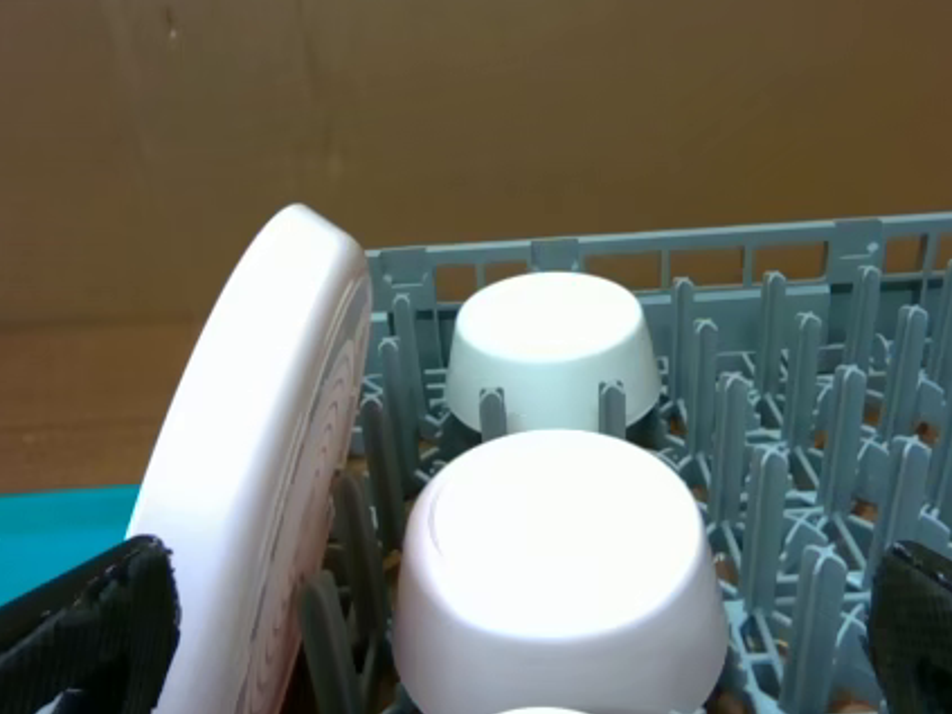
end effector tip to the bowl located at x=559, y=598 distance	12.5 centimetres
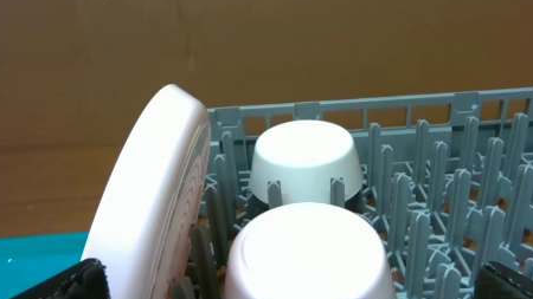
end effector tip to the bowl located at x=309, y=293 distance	12.4 centimetres
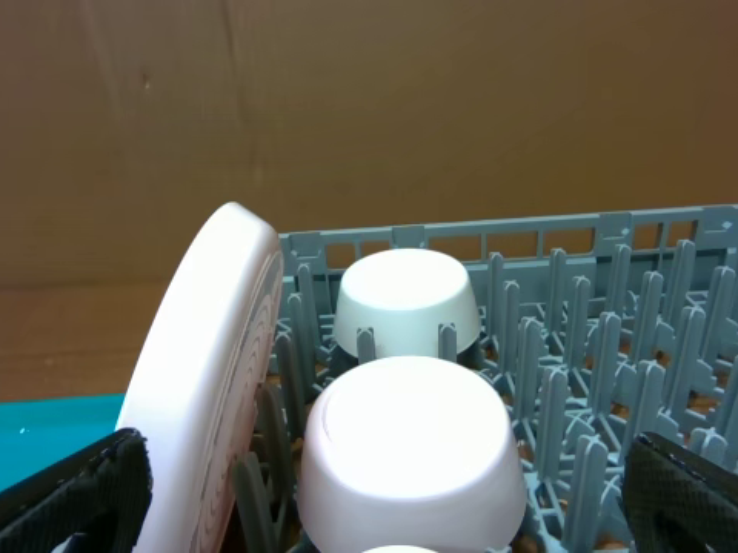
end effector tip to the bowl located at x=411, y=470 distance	12.5 centimetres
